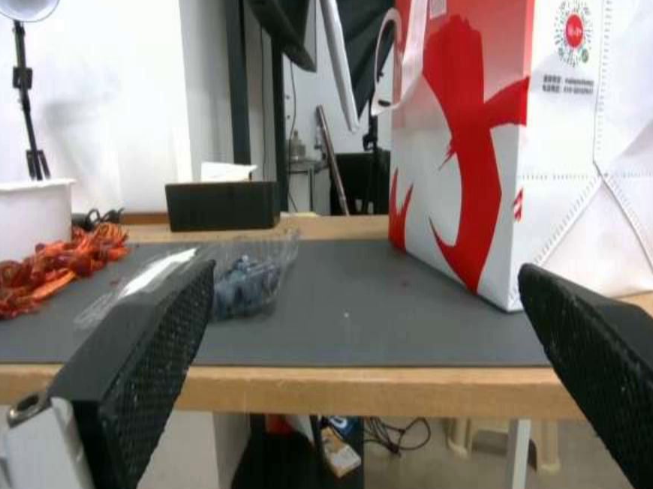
Question: Distance of the spot at <351, 99> from the lens?
Answer: approx. 53.2 in

Question: Give the depth of the spot at <132, 104> relative to the camera.
Answer: approx. 35.9 in

Question: Is the gap between the camera and the spot at <579, 433> smaller than 90 in? Yes or no?
Answer: yes

Question: Give the depth of the bag at pixel <529, 134> relative to the camera.
Answer: approx. 12.4 in

Question: what's the real distance the spot at <639, 273> to the bag at pixel <529, 134>
Answer: approx. 7.0 in

Question: depth from camera for the spot at <534, 63>
Answer: approx. 12.1 in

Question: How far back from the lens is the spot at <504, 40>?
Answer: approx. 12.6 in

